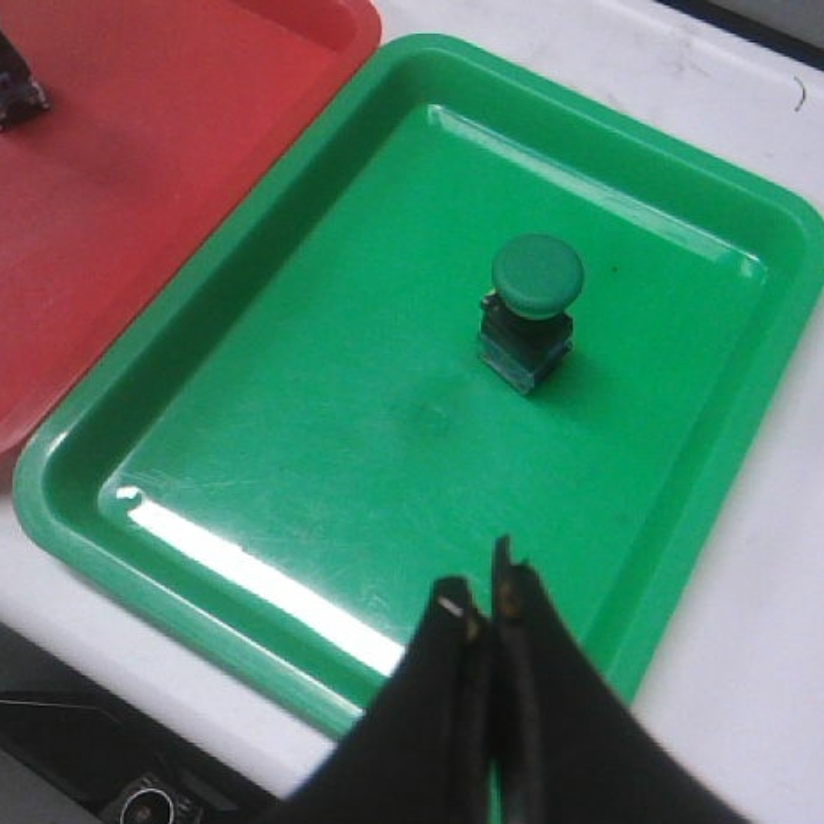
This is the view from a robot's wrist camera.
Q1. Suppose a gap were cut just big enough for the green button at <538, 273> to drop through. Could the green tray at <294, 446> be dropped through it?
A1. no

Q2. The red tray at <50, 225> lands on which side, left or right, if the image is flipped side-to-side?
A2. right

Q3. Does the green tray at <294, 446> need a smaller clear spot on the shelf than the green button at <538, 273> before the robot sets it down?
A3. no

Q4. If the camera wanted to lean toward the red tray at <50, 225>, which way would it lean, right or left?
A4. left

